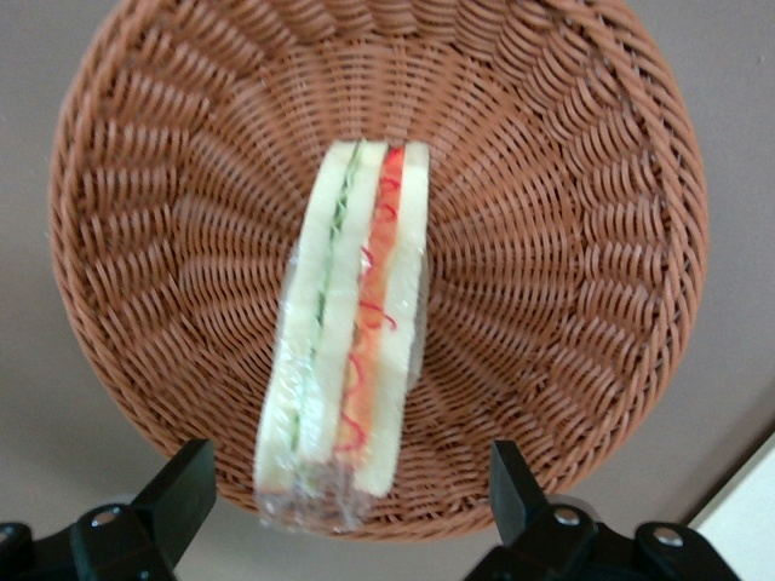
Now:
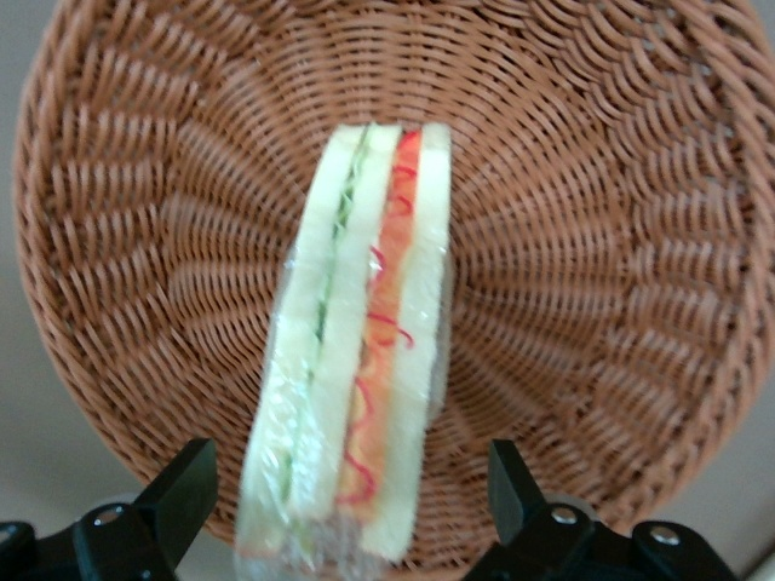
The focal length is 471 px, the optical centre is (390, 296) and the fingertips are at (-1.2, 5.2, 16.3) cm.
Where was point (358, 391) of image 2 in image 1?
[352, 364]
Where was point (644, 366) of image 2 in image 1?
[590, 348]
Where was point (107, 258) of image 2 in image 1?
[127, 252]
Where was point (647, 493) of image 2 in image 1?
[589, 452]
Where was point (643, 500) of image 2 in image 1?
[586, 458]
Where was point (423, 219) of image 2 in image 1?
[405, 224]
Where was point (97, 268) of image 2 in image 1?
[118, 261]
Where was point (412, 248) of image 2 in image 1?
[395, 249]
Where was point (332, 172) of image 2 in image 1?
[329, 183]
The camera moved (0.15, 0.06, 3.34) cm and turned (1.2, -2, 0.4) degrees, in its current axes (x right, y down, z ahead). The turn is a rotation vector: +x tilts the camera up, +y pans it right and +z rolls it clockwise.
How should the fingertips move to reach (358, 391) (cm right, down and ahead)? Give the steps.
Same point in image 1: (352, 364)
Lens distortion: small
Without the rotation = (352, 364) rotated by (-1.2, 2, -0.4) degrees = (369, 374)
Parallax in y = 374 - 391 = -17 px
Pixels from centre = 374 - 296 = 78 px
Depth = (focal length * move down - pixels from centre * move ahead) / parallax = (471 * 0.06 - 78 * 3.34) / (-17) = (28.26 - 260.52) / (-17) = -232.26 / (-17) = 13.7 cm
Right of the camera = (x - centre x) * depth / focal length = (358 - 390) * 13.7 / 471 = -0.9 cm
Down from the camera = (y - centre y) * depth / focal length = (391 - 296) * 13.7 / 471 = 2.8 cm
From the fingertips = (right, down, depth) - fingertips = (-0.9, 2.8, 13.7) - (-1.2, 5.2, 16.3) = (0.3, -2.4, -2.6) cm
Is that point where the fingertips would close? no
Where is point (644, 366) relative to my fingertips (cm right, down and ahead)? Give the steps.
Same point in image 1: (590, 348)
Lens distortion: small
Without the rotation = (590, 348) rotated by (-1.2, 2, -0.4) degrees = (611, 357)
Parallax in x = 611 - 644 = -33 px
Pixels from centre = 611 - 390 = 221 px
Depth = (focal length * move right - pixels from centre * move ahead) / parallax = (471 * 0.15 - 221 * 3.34) / (-33) = (70.65 - 738.14) / (-33) = -667.49 / (-33) = 20.2 cm
Right of the camera = (x - centre x) * depth / focal length = (644 - 390) * 20.2 / 471 = 10.9 cm
Down from the camera = (y - centre y) * depth / focal length = (366 - 296) * 20.2 / 471 = 3.0 cm
From the fingertips = (right, down, depth) - fingertips = (10.9, 3.0, 20.2) - (-1.2, 5.2, 16.3) = (12.1, -2.2, 3.9) cm
Is that point where the fingertips would close? no
